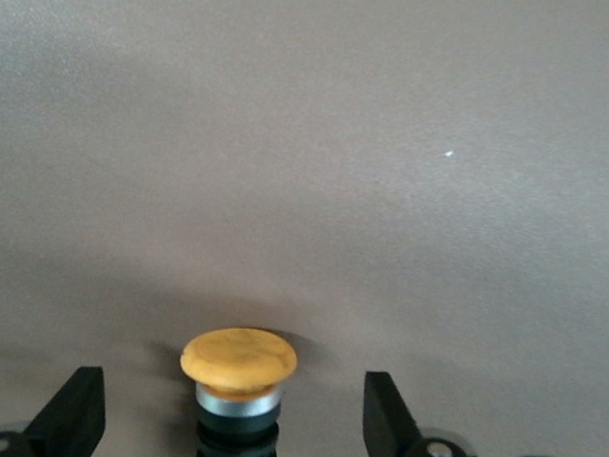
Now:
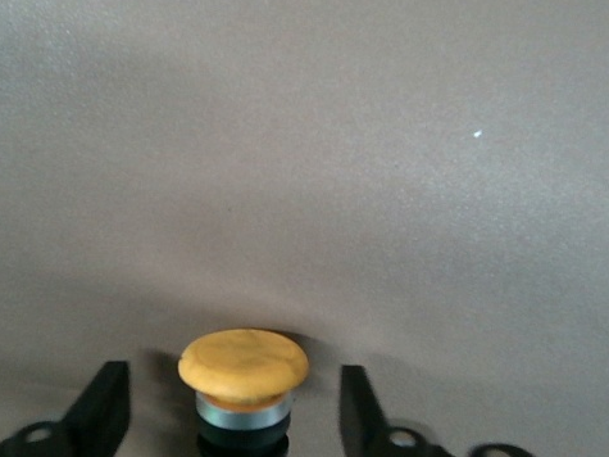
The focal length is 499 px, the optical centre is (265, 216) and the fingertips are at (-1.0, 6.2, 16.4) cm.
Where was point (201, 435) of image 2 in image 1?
[200, 422]
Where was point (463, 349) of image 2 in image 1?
[438, 346]
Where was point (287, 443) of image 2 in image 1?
[278, 430]
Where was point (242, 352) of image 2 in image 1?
[238, 348]
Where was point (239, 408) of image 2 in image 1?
[235, 397]
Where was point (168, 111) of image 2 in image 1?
[161, 122]
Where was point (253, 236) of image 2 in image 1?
[247, 244]
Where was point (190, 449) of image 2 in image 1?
[190, 435]
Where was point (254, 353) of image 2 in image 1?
[248, 349]
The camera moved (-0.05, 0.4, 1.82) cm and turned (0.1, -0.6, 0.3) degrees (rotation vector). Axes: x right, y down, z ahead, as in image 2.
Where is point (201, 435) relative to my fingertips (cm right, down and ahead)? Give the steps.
Match in image 1: (200, 422)
Lens distortion: small
Without the rotation = (200, 422) rotated by (-0.1, 0.6, -0.3) degrees = (206, 423)
Shift in y = 423 - 435 = -12 px
Pixels from centre = 423 - 216 = 207 px
Depth = (focal length * move down - pixels from centre * move ahead) / shift = (499 * 0.4 - 207 * 1.82) / (-12) = (199.6 - 376.74) / (-12) = -177.14 / (-12) = 14.8 cm
Right of the camera = (x - centre x) * depth / focal length = (201 - 265) * 14.8 / 499 = -1.9 cm
Down from the camera = (y - centre y) * depth / focal length = (435 - 216) * 14.8 / 499 = 6.5 cm
Offset = (right, down, depth) - fingertips = (-1.9, 6.5, 14.8) - (-1.0, 6.2, 16.4) = (-0.9, 0.3, -1.6) cm
Between the fingers? yes
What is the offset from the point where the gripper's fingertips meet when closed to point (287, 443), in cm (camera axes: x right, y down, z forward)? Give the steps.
Match in image 1: (278, 430)
Lens distortion: small
Without the rotation = (278, 430) rotated by (-0.1, 0.6, -0.3) degrees = (284, 431)
Shift in y = 431 - 443 = -12 px
Pixels from centre = 431 - 216 = 215 px
Depth = (focal length * move down - pixels from centre * move ahead) / shift = (499 * 0.4 - 215 * 1.82) / (-12) = (199.6 - 391.3) / (-12) = -191.7 / (-12) = 16.0 cm
Right of the camera = (x - centre x) * depth / focal length = (287 - 265) * 16.0 / 499 = 0.7 cm
Down from the camera = (y - centre y) * depth / focal length = (443 - 216) * 16.0 / 499 = 7.3 cm
Offset = (right, down, depth) - fingertips = (0.7, 7.3, 16.0) - (-1.0, 6.2, 16.4) = (1.7, 1.1, -0.4) cm
Between the fingers? maybe
